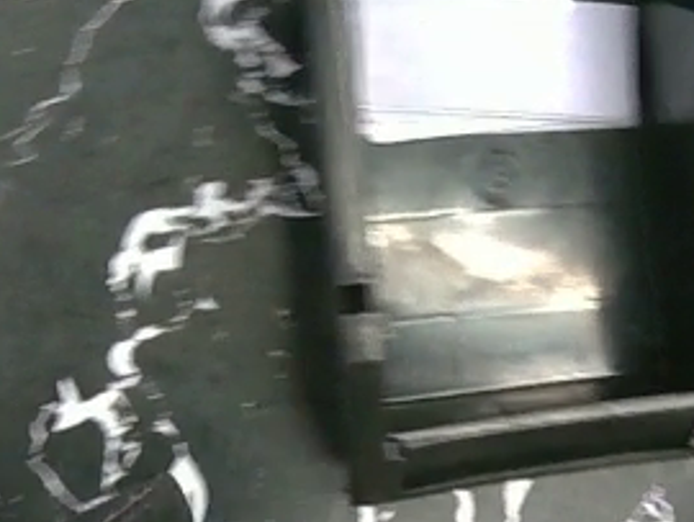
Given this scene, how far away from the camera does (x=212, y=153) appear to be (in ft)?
1.031

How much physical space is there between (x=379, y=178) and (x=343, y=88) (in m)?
0.078

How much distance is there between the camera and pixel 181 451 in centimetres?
30.6

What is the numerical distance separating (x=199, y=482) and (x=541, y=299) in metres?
0.119

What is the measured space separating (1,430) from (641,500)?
0.647 ft

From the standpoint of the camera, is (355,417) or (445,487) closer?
(355,417)

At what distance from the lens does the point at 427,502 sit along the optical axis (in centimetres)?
31.0

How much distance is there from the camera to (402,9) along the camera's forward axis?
31.5cm

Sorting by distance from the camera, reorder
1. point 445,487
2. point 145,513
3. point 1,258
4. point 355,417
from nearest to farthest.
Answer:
point 145,513 < point 355,417 < point 445,487 < point 1,258

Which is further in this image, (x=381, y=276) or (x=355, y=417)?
(x=381, y=276)

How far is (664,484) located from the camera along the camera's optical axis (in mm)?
316

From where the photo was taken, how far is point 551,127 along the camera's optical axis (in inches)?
12.50

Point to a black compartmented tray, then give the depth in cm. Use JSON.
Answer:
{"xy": [512, 343], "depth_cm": 31.3}

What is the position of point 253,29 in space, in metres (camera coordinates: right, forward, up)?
(-0.027, 0.318, 0.068)

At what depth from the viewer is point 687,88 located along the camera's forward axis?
28.8cm

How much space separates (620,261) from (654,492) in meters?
0.077

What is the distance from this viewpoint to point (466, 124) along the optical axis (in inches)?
12.39

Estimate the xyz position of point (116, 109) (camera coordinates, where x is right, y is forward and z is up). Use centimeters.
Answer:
(-6.6, 31.3, 4.3)
